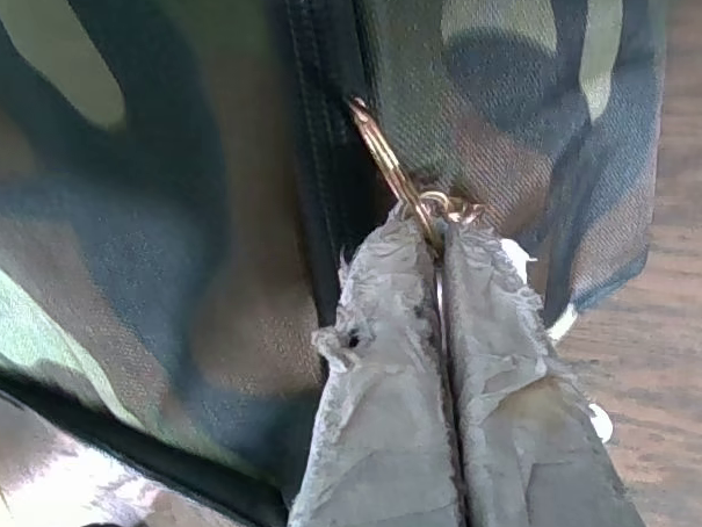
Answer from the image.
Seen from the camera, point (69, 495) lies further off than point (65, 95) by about 62.7 centimeters.
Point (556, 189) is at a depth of 20.7 centimeters.
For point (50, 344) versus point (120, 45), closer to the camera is point (120, 45).
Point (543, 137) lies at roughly 19.5 centimeters from the camera.
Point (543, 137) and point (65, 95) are 12.0 centimeters apart.
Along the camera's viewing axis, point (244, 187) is 16.0 centimeters out.
